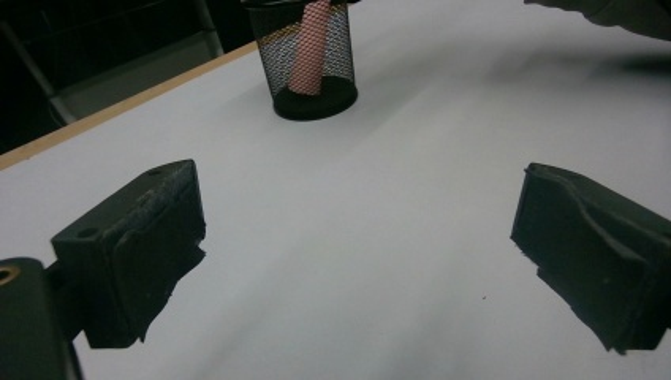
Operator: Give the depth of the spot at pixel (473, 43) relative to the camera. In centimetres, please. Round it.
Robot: 40
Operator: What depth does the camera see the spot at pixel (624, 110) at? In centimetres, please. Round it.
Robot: 26
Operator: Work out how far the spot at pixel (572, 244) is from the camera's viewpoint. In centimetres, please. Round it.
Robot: 7
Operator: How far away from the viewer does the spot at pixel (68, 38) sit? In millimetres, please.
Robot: 1381
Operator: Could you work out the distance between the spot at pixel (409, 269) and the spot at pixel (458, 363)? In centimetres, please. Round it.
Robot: 5
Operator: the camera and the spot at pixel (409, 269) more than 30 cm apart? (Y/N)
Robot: N
